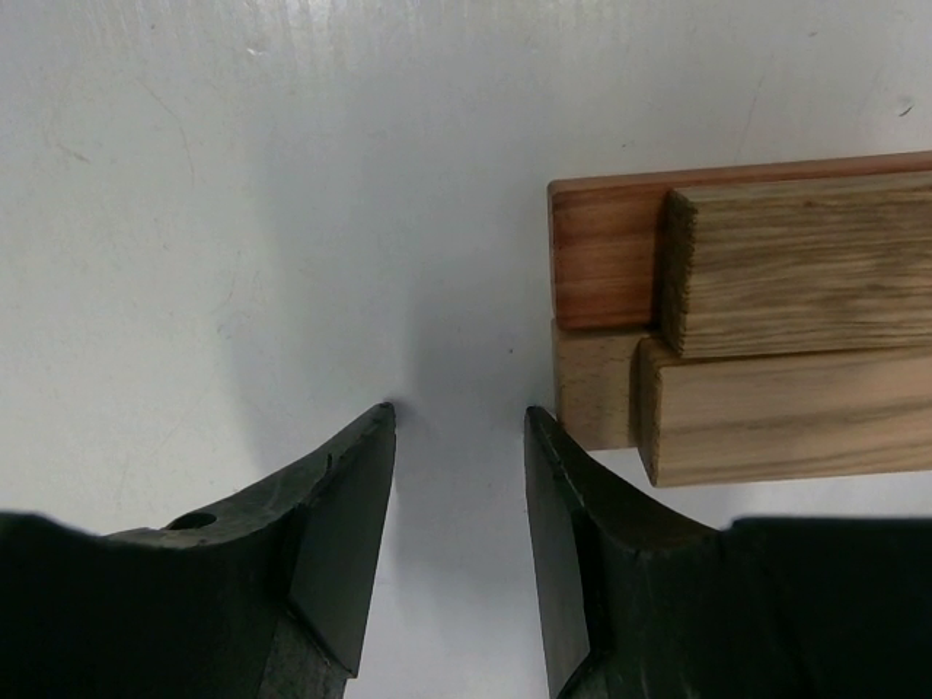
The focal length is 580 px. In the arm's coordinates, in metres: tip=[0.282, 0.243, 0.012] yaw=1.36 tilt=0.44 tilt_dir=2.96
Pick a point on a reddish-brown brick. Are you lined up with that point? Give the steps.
Reddish-brown brick: at (605, 254)
Going straight down, the gripper lands at: (457, 416)
Offset right in the image ≈ 0.032 m
Offset up in the image ≈ 0.048 m
Image right, in the arm's axes = (cos(yaw), sin(yaw)) = (cos(1.36), sin(1.36)) = (0.209, 0.978)
Image up, in the arm's axes = (-sin(yaw), cos(yaw)) = (-0.978, 0.209)
Move = offset right × image right + offset up × image up = 0.032 × (0.209, 0.978) + 0.048 × (-0.978, 0.209) = (-0.040, 0.041) m
New position = tip + move = (0.282, 0.243) + (-0.040, 0.041) = (0.242, 0.284) m
Distance to move = √((-0.040)² + 0.041²) = 0.057 m
Lined up (within 0.02 m)? 0.057 ≥ 0.02, so no
